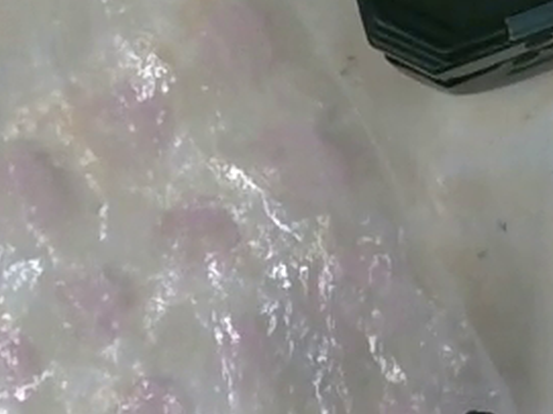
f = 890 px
Is pixel (484, 39) less than 8.4 cm away from where the picture was taken?

nope

From this vantage point, how far off is pixel (356, 255)? No need to be exact. Reply in plain English.

Approximately 24 cm.

Tell me the distance between the camera and pixel (190, 166). No need to be exact. Reply in plain English.

Roughly 26 cm from the viewpoint.

How far from the camera would you say pixel (260, 357) is? No need to be exact. Reply in plain English.

About 25 cm.

what is distance of pixel (96, 249) to the camera
No need to be exact. Reply in plain English.

Maybe 27 cm.

Find the depth of pixel (70, 192). No need to be exact. Reply in plain English.

Close to 27 cm.

Find the distance between pixel (190, 166) and pixel (356, 255). No need to be exact. Reply in plain English.

Close to 6 cm.

